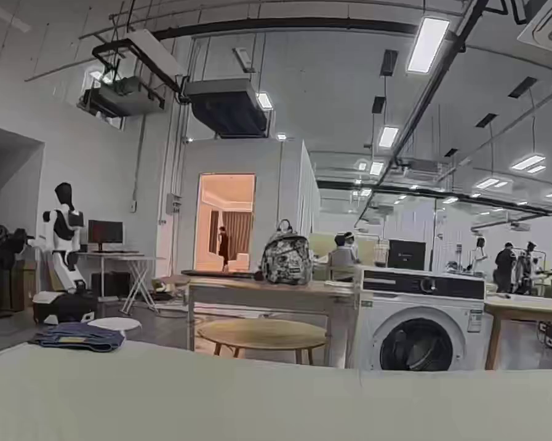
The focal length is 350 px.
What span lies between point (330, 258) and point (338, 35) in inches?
174.42

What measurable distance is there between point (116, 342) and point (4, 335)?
9.820ft

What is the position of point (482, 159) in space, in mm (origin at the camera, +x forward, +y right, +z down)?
(8111, 5255, -1824)

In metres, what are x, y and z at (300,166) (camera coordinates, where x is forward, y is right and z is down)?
(6.743, 0.449, -1.052)

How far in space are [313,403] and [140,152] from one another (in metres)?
6.46

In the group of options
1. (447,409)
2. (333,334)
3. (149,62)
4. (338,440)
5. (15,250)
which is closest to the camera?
(338,440)

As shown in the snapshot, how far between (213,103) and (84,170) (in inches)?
92.58

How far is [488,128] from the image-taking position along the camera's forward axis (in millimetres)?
8503

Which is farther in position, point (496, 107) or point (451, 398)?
point (496, 107)

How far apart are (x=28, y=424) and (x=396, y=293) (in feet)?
4.55

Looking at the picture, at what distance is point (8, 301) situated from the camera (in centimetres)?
365.8

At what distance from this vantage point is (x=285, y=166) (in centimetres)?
675.9

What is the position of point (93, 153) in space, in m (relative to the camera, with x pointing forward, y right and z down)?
(5.479, -3.069, -1.261)

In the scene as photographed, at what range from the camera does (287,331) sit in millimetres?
1934

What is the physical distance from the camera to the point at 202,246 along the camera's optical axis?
7148mm

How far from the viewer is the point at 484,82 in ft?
22.57

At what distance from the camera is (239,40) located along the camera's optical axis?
6.83 m

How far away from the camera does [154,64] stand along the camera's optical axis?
4857mm

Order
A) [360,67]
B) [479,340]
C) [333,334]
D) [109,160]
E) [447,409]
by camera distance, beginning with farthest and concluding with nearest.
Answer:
1. [360,67]
2. [109,160]
3. [333,334]
4. [479,340]
5. [447,409]

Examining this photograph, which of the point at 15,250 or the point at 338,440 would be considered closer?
the point at 338,440

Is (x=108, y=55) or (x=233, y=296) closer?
(x=233, y=296)

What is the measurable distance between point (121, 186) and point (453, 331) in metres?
6.18

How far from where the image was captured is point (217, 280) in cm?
170.8
